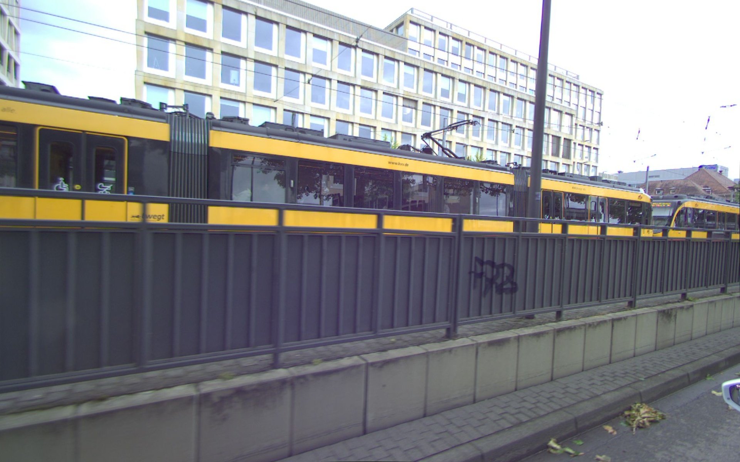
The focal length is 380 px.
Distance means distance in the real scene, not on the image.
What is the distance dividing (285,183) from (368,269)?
26.8 feet

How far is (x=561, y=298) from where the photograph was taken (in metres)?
3.81

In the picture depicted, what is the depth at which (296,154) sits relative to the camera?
34.0 ft

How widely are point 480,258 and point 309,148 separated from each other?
8.30 metres

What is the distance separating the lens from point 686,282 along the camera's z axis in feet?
17.9

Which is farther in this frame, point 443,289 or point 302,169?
point 302,169

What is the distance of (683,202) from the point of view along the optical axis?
76.8ft

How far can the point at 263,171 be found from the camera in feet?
37.8

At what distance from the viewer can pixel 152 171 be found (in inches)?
338

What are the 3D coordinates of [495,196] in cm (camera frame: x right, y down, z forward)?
(577, -167, 1779)

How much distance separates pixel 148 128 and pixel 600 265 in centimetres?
914

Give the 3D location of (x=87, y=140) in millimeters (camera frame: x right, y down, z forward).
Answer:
(-6000, -1893, 7978)

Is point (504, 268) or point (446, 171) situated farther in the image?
point (446, 171)

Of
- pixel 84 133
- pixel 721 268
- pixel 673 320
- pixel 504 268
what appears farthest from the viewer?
pixel 84 133

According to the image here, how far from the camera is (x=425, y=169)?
504 inches

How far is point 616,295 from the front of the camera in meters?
4.34

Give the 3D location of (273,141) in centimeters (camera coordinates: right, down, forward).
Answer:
(-264, -235, 1008)

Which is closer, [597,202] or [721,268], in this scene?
[721,268]

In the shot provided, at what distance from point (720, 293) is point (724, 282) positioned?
118cm

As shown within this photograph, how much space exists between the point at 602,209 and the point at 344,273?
64.7ft

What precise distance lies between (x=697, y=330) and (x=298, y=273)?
591 cm

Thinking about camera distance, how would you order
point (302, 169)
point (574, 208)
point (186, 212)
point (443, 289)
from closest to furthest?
point (443, 289)
point (186, 212)
point (302, 169)
point (574, 208)

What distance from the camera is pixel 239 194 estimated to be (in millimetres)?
9684
